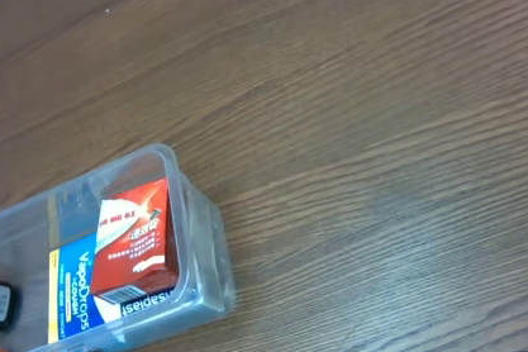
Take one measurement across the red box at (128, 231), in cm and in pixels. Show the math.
Physical span ~ 9.0 cm
Edge pixels: (123, 193), (137, 298)
Span in the image = sqrt((137 - 123)**2 + (298 - 193)**2) = 106 px
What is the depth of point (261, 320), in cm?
35.3
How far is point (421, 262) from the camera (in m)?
0.328
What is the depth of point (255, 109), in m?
0.433
